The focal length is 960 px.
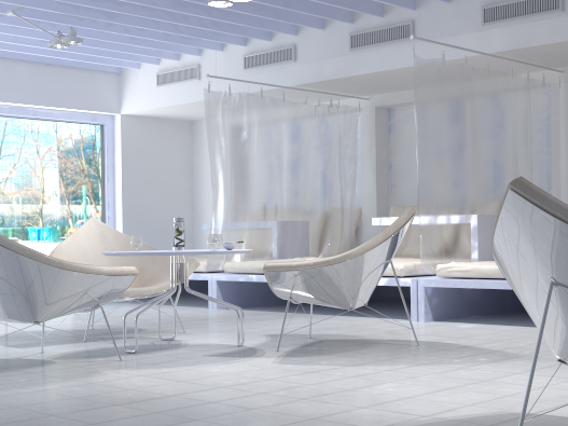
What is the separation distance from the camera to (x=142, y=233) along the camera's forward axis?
436 inches

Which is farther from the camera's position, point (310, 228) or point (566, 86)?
point (310, 228)

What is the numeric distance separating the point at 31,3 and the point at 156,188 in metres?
3.69

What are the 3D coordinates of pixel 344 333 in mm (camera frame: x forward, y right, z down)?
(5871, 372, 744)

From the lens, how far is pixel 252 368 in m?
4.42

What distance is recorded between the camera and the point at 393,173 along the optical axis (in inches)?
377

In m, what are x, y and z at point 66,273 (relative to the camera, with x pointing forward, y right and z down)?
(4.53, -1.00, 0.28)

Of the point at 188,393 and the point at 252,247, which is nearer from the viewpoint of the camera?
the point at 188,393

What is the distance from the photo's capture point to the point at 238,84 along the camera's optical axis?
947 cm

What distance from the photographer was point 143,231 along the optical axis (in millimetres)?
11088

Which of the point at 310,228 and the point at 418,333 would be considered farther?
the point at 310,228

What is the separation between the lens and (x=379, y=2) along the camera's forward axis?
809 cm

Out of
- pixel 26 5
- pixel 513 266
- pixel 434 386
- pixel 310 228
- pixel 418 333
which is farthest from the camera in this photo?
pixel 310 228

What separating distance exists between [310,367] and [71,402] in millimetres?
1198

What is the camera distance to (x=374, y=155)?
31.2 feet

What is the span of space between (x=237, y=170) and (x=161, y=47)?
74.7 inches

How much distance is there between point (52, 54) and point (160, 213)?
7.39ft

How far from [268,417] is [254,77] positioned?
6.42 meters

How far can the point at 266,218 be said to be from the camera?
8608 mm

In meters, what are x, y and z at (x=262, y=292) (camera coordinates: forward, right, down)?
(8.45, -0.19, 0.70)

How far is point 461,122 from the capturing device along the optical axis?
6952 mm

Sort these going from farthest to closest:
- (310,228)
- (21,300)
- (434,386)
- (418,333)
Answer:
(310,228), (418,333), (21,300), (434,386)

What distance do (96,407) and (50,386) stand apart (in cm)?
60
